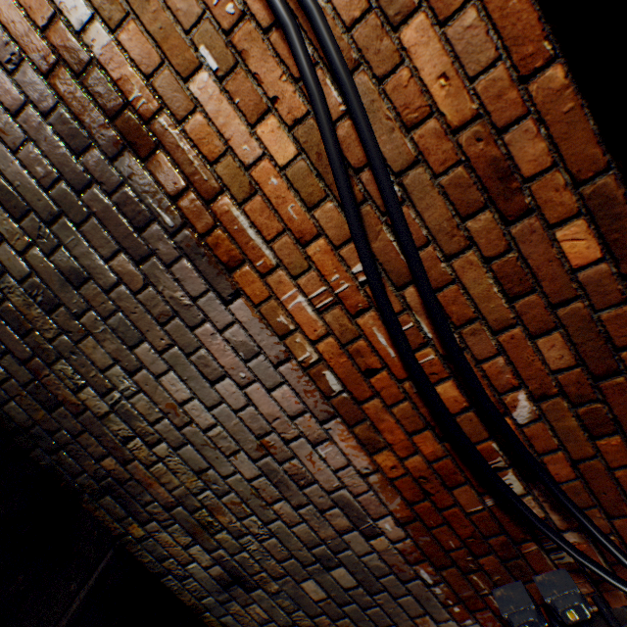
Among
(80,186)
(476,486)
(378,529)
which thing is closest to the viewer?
(80,186)

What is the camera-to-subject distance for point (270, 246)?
3.64 ft

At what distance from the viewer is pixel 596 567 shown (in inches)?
49.0

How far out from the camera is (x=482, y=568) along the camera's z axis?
1.43m

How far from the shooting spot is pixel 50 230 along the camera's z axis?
1.19 meters

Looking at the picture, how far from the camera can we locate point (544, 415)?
115 cm

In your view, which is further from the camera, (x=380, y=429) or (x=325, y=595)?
(x=325, y=595)

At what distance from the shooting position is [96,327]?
129 cm

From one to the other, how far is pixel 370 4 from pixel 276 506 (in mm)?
1859

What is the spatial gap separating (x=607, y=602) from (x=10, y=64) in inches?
124

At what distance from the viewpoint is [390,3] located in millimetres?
824

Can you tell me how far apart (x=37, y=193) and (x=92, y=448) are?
43.9 inches

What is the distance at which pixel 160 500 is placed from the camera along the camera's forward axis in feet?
4.98

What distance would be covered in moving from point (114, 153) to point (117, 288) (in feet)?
1.59

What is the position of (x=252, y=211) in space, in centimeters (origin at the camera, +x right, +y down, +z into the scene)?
(-21, -35, 108)

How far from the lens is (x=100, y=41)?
0.98 meters

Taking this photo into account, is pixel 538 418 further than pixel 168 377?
No

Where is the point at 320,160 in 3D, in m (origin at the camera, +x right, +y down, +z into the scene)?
(0.02, -0.49, 1.00)

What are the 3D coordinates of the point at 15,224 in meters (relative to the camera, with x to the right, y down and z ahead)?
(-1.14, -0.34, 1.19)

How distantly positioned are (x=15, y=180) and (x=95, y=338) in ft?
2.09

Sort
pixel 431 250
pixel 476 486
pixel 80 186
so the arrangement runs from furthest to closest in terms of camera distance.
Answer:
pixel 476 486
pixel 80 186
pixel 431 250

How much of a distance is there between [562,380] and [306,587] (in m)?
1.55

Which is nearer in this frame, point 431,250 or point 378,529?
point 431,250
